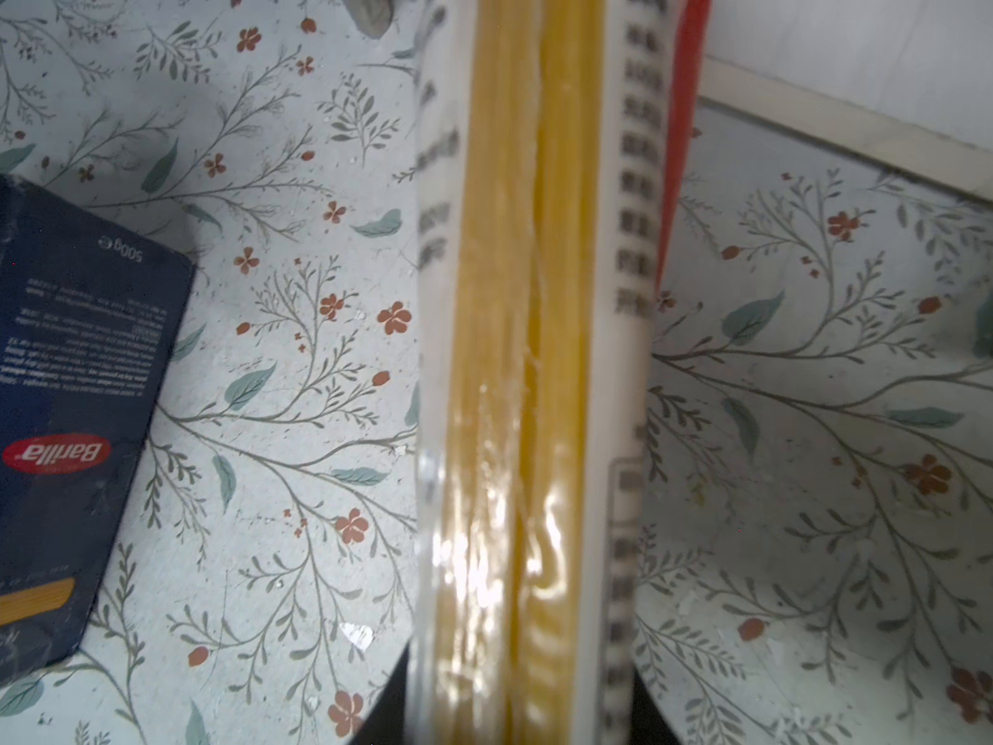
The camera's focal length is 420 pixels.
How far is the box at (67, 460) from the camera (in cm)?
18.3
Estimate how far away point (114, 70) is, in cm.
26.5
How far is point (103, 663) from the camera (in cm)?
20.2
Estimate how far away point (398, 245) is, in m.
0.219
